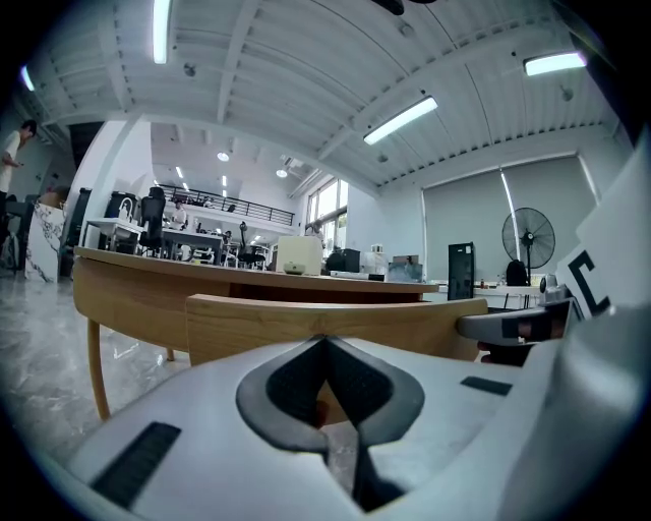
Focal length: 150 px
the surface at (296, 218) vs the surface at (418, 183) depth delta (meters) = 3.37
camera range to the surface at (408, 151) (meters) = 2.45
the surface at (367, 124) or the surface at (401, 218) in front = surface at (367, 124)
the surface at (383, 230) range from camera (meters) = 3.74
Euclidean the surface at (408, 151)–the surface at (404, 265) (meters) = 2.26
